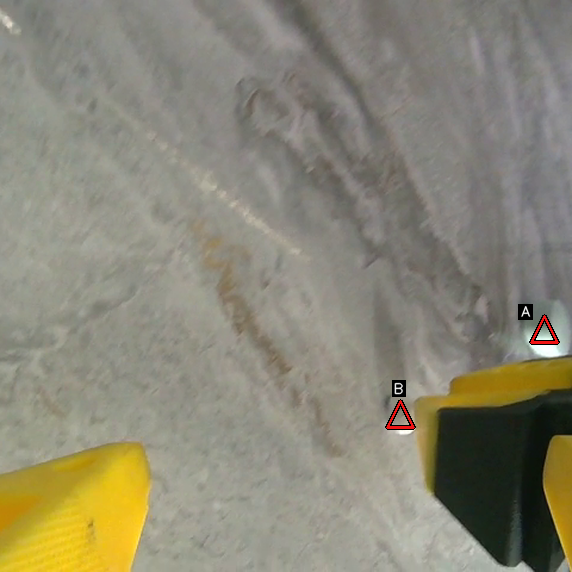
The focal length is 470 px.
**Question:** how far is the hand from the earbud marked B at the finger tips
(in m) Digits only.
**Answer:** 0.166

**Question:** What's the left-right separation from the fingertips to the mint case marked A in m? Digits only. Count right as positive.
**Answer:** 0.161

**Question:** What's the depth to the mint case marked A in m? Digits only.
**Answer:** 0.370

